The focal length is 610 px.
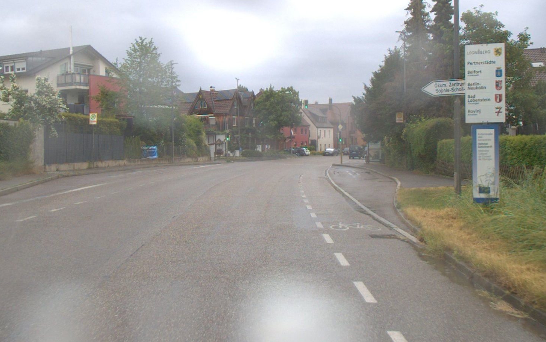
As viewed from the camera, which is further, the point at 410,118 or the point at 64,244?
the point at 410,118

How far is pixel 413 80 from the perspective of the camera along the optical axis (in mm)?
37676

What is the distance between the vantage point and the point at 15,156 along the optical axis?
27.2 meters

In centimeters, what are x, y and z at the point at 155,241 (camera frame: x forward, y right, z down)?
(1033, -199, 114)

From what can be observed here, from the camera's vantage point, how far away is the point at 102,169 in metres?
37.2

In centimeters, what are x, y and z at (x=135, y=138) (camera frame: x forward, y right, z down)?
(4683, -1065, -235)

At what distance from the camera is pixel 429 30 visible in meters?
47.4

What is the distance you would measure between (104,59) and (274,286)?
60.5 m

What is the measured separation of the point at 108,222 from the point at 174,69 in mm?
41451

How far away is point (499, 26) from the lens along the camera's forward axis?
116 ft

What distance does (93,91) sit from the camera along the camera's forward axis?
5853 centimetres

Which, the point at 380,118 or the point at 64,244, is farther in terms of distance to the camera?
the point at 380,118

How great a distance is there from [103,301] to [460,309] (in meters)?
3.65

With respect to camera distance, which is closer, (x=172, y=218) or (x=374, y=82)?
(x=172, y=218)

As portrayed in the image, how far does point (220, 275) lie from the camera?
7.79 m

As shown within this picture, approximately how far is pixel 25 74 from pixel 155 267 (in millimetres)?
53889

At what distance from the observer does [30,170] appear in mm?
28542

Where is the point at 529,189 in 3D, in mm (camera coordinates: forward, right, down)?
(9347, 3911, 268)

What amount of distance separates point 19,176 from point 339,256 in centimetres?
2130

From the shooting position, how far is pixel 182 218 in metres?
13.8

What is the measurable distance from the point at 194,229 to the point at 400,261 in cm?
458

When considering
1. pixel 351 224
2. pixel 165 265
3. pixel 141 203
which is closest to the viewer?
pixel 165 265

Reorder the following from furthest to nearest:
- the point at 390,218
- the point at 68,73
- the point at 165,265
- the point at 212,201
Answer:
1. the point at 68,73
2. the point at 212,201
3. the point at 390,218
4. the point at 165,265
